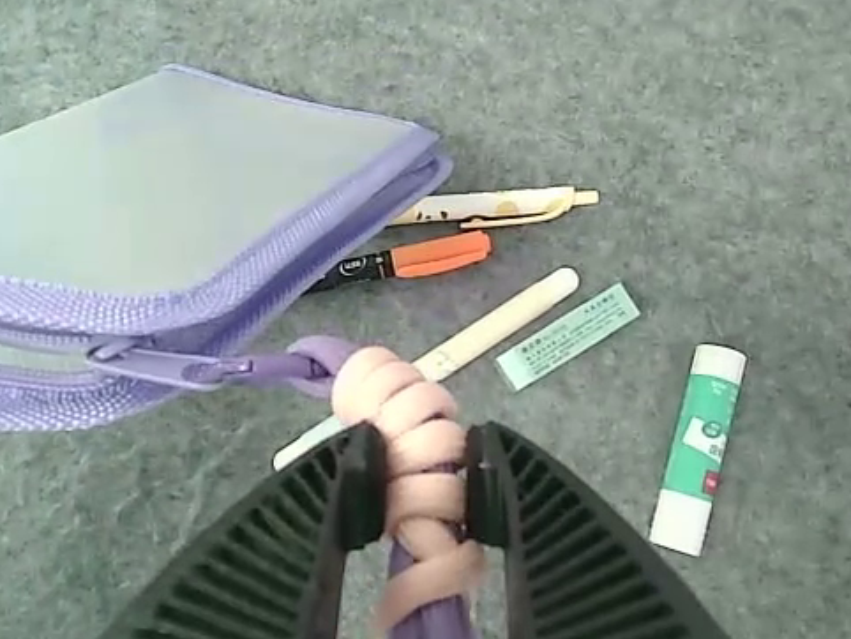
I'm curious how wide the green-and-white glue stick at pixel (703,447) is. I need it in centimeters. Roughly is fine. 2 cm.
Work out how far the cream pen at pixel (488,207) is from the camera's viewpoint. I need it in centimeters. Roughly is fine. 34 cm.
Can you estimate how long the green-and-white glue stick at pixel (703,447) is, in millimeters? 83 mm.
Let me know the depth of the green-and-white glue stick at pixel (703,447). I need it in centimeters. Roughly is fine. 31 cm.
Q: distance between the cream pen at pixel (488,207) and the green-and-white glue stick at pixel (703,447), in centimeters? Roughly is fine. 13 cm.
